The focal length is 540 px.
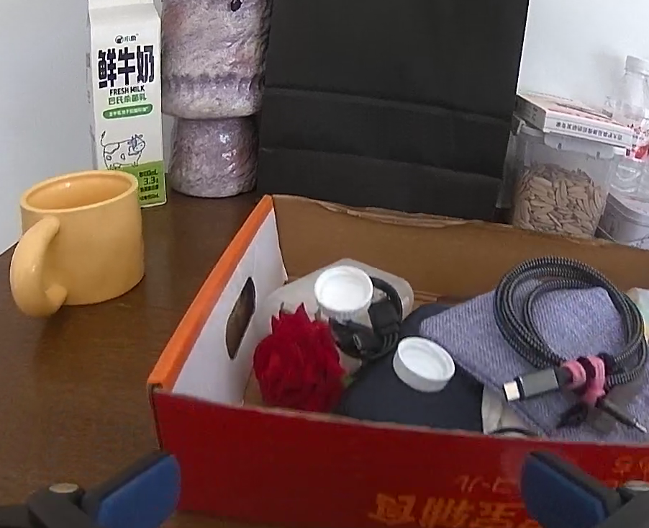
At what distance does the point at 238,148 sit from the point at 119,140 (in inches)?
5.30

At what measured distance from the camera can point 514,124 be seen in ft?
1.731

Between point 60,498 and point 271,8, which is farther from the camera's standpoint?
point 271,8

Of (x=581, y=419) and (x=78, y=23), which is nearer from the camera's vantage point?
(x=581, y=419)

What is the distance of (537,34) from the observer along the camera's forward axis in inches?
22.25

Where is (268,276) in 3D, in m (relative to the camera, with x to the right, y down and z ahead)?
(-0.038, 0.008, 0.366)

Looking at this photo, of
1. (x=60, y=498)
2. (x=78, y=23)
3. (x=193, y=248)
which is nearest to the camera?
(x=60, y=498)

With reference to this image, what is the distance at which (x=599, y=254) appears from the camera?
1.233ft

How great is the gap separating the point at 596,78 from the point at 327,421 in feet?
1.924

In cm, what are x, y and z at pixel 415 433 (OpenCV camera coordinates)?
(3.1, 5.8, 17.7)

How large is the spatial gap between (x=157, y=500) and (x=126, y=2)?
523 mm

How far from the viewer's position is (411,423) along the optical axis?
9.14 inches

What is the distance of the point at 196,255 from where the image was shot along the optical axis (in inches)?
18.16

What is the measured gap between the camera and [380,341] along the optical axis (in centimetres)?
27.8

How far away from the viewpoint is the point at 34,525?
0.251ft

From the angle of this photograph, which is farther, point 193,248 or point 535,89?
point 535,89

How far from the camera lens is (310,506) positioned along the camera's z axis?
203 millimetres

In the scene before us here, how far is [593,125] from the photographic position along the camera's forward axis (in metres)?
0.455

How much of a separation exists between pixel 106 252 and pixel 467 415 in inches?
10.62

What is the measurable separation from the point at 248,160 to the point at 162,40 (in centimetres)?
16.9

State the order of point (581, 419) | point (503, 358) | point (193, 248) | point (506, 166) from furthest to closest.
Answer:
point (506, 166), point (193, 248), point (503, 358), point (581, 419)

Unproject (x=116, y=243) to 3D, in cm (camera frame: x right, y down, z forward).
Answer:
(-15.1, -1.7, 37.2)

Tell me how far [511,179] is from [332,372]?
15.77 inches
